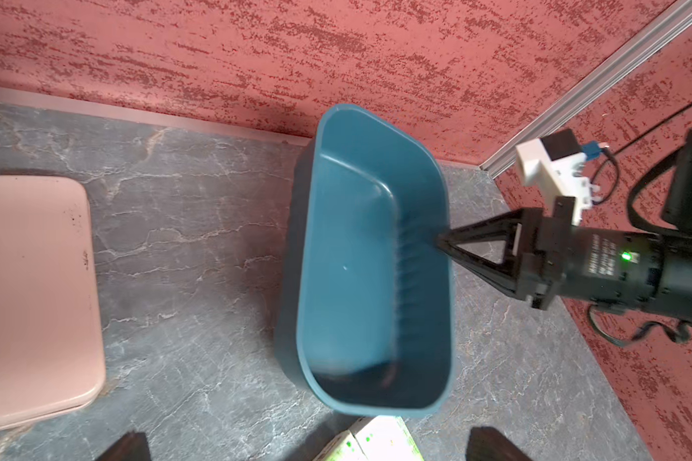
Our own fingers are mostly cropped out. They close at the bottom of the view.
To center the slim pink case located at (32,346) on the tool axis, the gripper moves 17 cm to the left and 5 cm down.
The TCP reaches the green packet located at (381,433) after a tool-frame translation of 6 cm to the right, 18 cm down and 14 cm forward.
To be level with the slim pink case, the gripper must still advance 10 cm.
